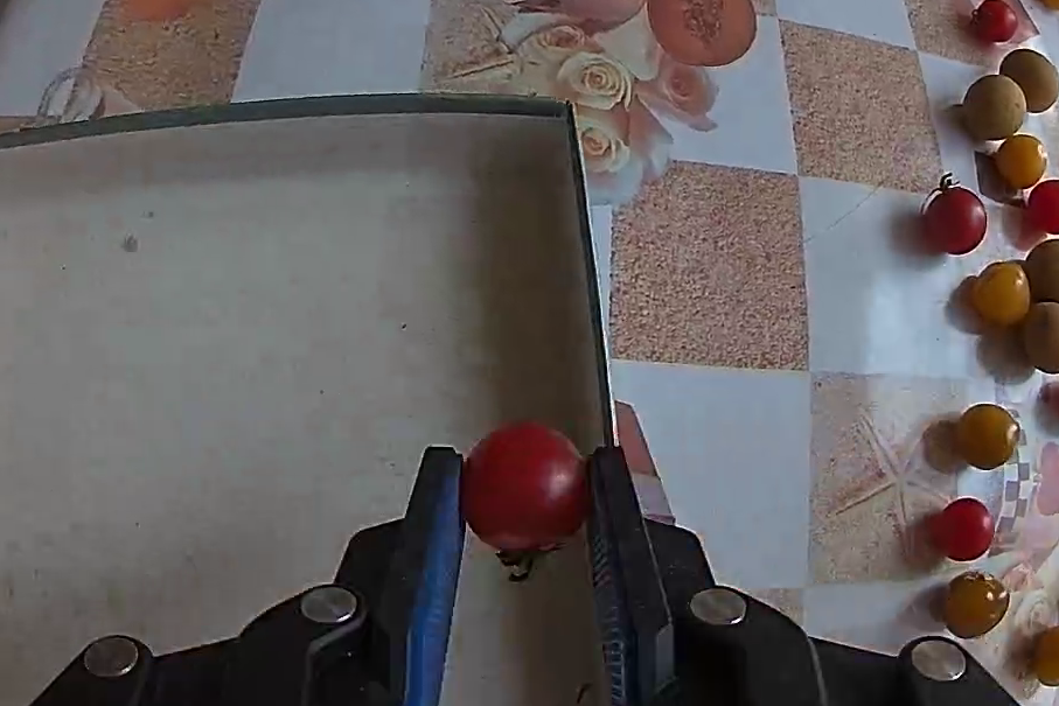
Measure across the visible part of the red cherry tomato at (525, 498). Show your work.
True span: about 2.1 cm
Edge pixels: (525, 423), (525, 551)
Span in pixels = 551 - 423 = 128 px
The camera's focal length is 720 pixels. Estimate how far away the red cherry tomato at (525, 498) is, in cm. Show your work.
Distance from the camera = focal length * true span / span in pixels = 720 * 2.1 / 128 = 11.8 cm
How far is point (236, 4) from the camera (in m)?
0.23
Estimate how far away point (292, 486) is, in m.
0.18
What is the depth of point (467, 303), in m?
0.20
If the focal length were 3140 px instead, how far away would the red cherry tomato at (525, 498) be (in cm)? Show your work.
Distance from the camera = focal length * true span / span in pixels = 3140 * 2.1 / 128 = 51.5 cm
